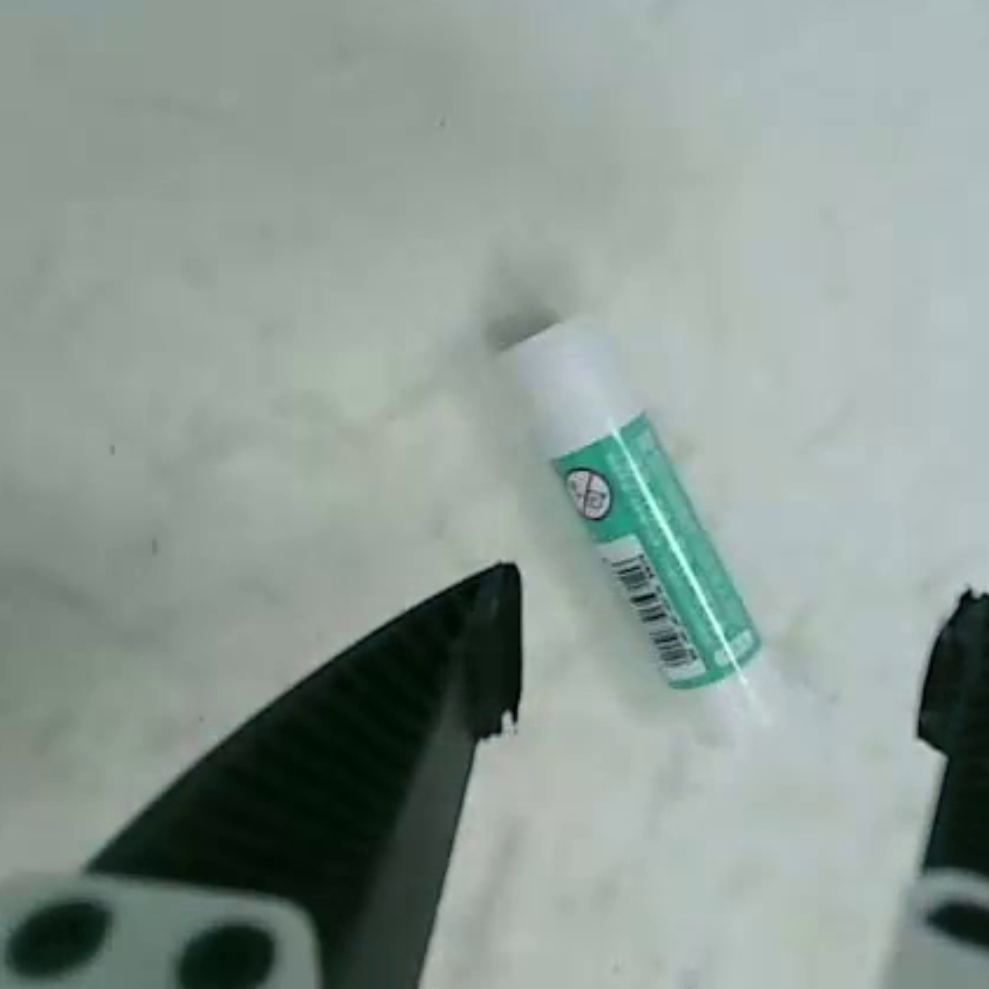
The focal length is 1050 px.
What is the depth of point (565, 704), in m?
0.213
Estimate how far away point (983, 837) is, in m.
0.086
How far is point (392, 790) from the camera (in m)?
0.095
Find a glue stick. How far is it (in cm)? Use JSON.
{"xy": [605, 448], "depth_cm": 19.5}
